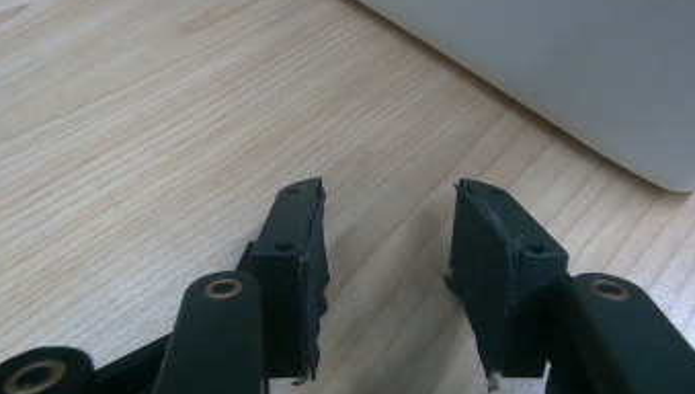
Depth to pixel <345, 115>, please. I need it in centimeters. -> About 13.6 centimeters
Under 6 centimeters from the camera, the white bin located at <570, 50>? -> Nope
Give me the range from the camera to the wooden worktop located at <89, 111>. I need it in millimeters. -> About 139 millimeters
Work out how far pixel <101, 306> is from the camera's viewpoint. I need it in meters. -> About 0.106 meters
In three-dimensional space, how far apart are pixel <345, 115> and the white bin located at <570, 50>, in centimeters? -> About 6.2 centimeters
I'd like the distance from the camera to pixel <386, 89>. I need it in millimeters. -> About 141 millimeters
